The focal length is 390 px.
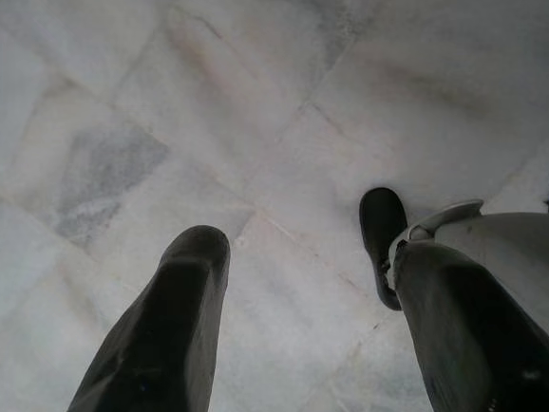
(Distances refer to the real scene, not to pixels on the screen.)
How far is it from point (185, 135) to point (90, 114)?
0.607 feet

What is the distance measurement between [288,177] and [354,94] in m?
0.17

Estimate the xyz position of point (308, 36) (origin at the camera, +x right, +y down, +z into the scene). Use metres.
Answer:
(0.055, -0.277, 0.633)

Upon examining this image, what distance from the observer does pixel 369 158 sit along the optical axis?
2.062 ft

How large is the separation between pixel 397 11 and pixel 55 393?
939 millimetres

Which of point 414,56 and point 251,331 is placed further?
point 251,331

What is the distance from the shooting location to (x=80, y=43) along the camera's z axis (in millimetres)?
694

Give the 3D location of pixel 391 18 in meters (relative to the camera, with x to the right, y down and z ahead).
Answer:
(0.186, -0.298, 0.612)

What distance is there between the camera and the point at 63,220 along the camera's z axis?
72.6 centimetres

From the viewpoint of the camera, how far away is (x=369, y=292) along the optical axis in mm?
642

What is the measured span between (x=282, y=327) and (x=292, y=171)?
0.884ft

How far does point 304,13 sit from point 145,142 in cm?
34.7

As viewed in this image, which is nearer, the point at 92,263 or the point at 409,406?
the point at 409,406

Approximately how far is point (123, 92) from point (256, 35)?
0.837 feet

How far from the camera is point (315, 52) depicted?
2.075 feet

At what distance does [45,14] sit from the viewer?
701 mm

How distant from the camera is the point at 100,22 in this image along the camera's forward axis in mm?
685

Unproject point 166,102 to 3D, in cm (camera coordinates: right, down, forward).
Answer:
(-18.8, -18.1, 67.6)

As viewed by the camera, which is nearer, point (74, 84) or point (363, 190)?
point (363, 190)

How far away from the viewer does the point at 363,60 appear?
62.2 cm

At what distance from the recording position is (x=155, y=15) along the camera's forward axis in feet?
2.19
